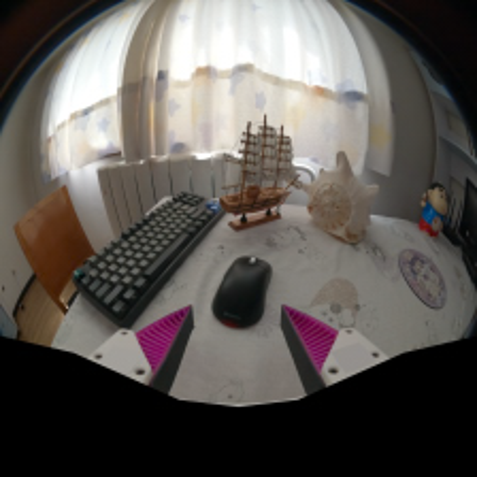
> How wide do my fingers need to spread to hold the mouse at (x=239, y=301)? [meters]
Best guess: 0.059 m.
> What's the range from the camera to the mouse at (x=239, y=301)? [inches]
8.8 in from the camera.
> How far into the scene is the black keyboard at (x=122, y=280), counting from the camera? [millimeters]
It's 217 mm away.
